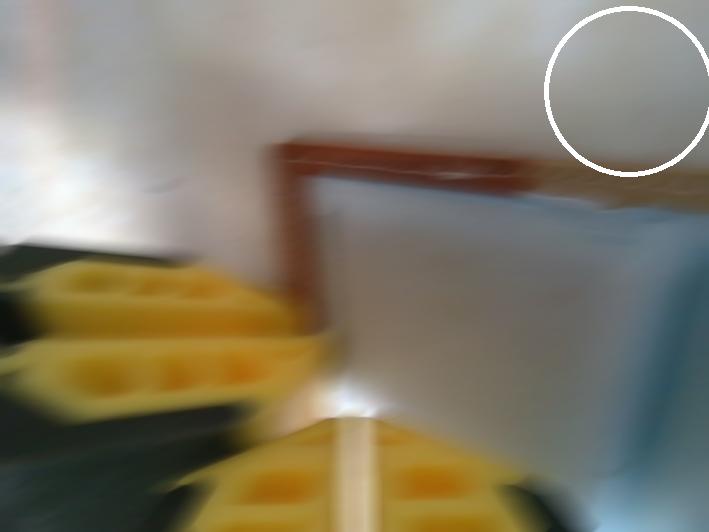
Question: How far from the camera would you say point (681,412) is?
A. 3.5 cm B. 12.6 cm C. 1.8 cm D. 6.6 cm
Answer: D.

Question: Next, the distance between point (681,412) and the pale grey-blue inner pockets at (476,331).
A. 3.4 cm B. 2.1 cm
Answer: A.

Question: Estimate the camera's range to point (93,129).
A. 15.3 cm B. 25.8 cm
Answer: A.

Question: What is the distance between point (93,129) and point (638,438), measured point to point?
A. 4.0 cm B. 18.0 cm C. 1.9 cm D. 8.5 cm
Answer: B.

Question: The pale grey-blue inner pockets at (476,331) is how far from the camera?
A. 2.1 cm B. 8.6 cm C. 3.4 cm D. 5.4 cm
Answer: B.

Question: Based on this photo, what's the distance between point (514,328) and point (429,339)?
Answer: 1.9 cm.

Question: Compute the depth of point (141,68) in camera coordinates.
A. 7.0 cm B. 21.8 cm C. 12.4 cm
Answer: C.

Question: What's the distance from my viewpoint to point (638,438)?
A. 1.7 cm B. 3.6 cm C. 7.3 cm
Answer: C.

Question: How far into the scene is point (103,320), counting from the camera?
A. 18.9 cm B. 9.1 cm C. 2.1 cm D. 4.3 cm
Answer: B.

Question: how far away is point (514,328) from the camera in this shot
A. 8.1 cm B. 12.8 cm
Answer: A.

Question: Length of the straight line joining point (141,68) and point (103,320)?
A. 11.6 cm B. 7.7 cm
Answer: B.

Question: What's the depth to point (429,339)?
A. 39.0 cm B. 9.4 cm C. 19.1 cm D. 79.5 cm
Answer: B.

